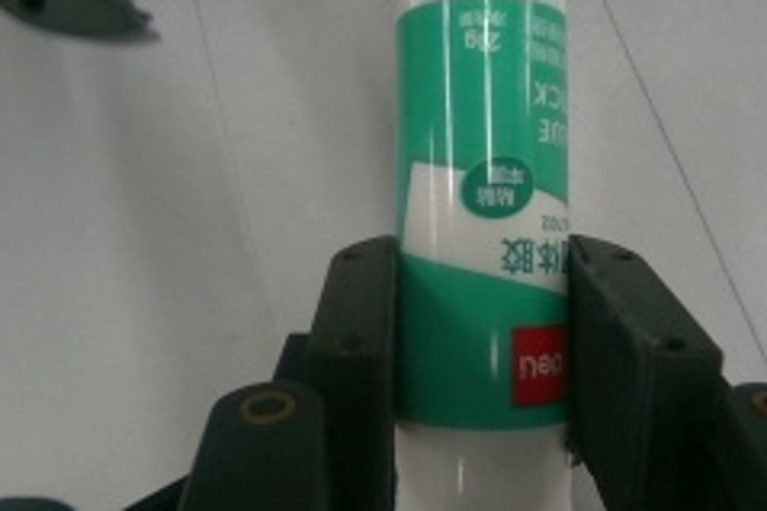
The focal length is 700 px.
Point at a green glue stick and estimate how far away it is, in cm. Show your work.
Position in the image: (482, 474)
Edges: (402, 257), (566, 257)
Size in pixels = 566 - 402 = 164 px
Actual size ≈ 2.0 cm
Depth = focal length * actual size / size in pixels = 700 * 2.0 / 164 = 8.5 cm
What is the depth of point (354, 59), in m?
0.16
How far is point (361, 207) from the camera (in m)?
0.15
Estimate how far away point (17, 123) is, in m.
0.18
